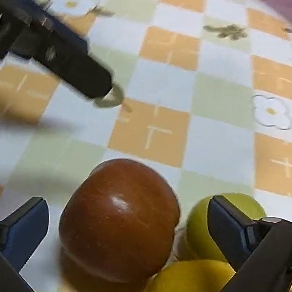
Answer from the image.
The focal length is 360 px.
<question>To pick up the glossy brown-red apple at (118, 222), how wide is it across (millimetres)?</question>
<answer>56 mm</answer>
